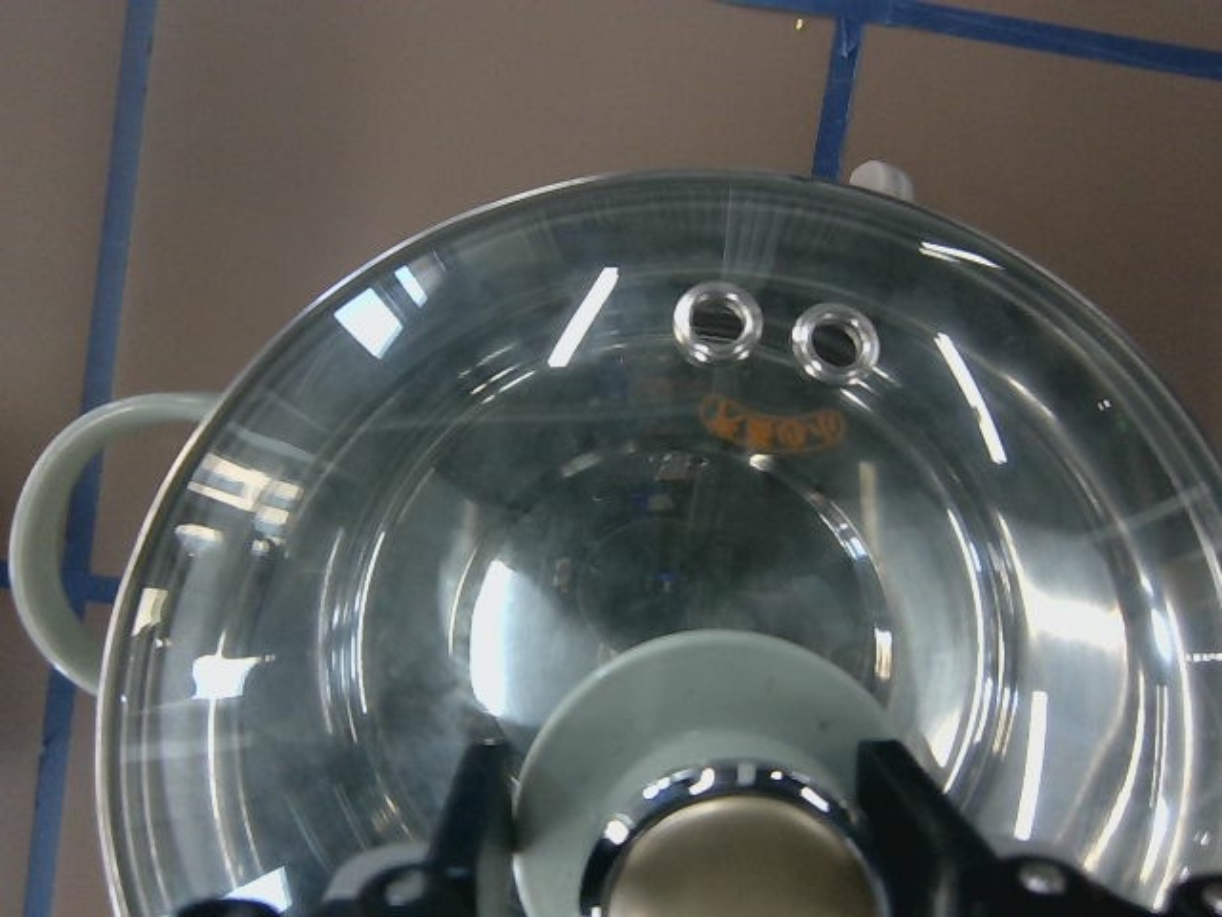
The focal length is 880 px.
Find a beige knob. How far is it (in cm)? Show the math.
Position in the image: (728, 854)
Opposite edges: (625, 855), (858, 855)
Size in pixels = 858 − 625 = 233 px
Real size ≈ 3.3 cm
Depth = focal length × real size / size in pixels = 880 × 3.3 / 233 = 12.5 cm
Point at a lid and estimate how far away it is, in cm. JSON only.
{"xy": [608, 415], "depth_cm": 21.3}
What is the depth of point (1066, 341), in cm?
18.0
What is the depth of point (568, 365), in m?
0.20
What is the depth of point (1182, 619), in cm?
18.1
